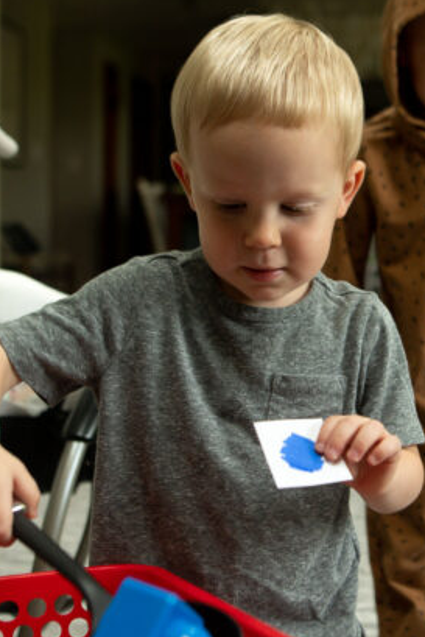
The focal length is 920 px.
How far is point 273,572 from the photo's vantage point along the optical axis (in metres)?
0.71

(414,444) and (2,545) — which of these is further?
(414,444)

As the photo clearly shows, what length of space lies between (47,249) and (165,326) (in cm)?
691

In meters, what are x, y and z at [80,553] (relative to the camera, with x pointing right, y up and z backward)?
(-0.20, -0.35, -1.38)

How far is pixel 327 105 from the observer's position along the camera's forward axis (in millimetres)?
664

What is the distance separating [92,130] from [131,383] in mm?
7550

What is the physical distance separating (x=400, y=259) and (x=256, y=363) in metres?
0.52

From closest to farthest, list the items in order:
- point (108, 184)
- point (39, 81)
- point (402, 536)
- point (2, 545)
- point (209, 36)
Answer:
1. point (2, 545)
2. point (209, 36)
3. point (402, 536)
4. point (39, 81)
5. point (108, 184)

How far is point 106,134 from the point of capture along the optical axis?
27.9ft

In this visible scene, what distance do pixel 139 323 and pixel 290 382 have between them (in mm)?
131

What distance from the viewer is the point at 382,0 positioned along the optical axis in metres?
6.59

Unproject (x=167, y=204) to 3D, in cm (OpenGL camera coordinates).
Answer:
(-22, 56, -459)

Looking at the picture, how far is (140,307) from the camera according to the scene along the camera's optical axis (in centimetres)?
75

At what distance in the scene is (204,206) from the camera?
685 mm

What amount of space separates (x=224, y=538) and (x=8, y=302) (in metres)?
0.50

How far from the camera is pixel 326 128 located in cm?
66

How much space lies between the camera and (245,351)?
734 mm

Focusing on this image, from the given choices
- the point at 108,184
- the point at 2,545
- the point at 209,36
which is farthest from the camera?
the point at 108,184

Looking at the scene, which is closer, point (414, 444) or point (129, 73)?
point (414, 444)

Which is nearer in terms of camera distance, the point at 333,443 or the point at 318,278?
the point at 333,443

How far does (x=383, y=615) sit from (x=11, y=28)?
6163 mm

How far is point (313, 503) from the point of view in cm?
73

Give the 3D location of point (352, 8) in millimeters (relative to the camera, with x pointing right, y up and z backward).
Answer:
(1015, 2244, -6672)
